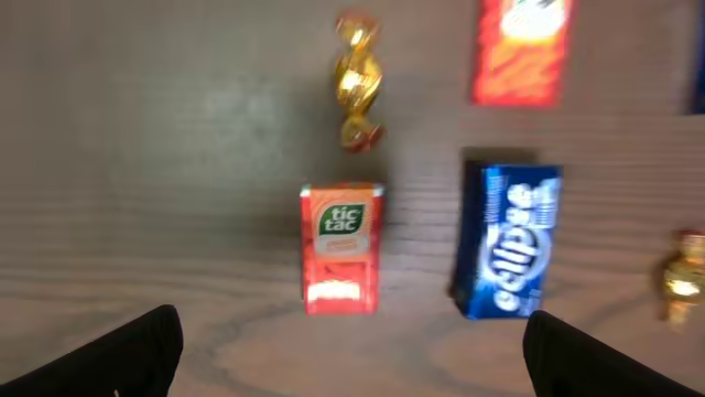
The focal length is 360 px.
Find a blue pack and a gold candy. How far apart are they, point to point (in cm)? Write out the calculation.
Blue pack: pixel (510, 192), depth ~ 15.7 cm
Gold candy: pixel (358, 71), depth ~ 16.7 cm
Offset across the image ~ 8.8 cm
Depth offset = 16.7 - 15.7 = 1.0 cm
Distance = sqrt(offset across the image**2 + depth offset**2) = sqrt(8.8**2 + 1.0**2) = 8.9 cm
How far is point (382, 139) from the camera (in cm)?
17.8
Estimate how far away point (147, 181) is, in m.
0.17
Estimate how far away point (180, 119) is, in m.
0.17
